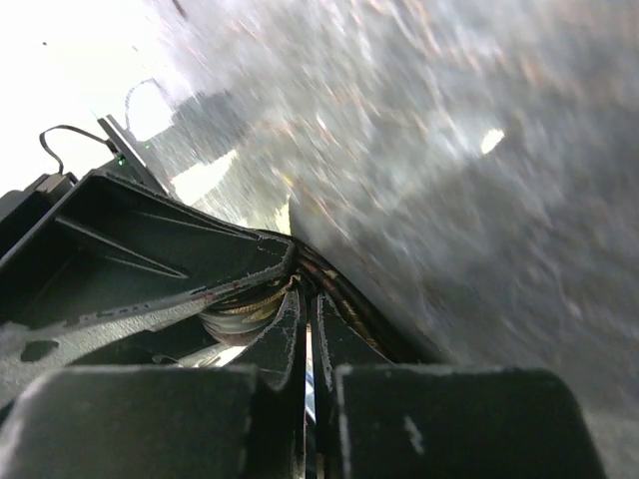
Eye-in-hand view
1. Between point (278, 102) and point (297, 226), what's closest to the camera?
Point (278, 102) and point (297, 226) differ in depth, and the closer of them is point (278, 102).
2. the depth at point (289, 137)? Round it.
The camera sees point (289, 137) at a depth of 10 cm.
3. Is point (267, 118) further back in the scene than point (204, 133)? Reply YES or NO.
NO.
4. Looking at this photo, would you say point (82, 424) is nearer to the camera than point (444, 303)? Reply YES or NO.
YES.
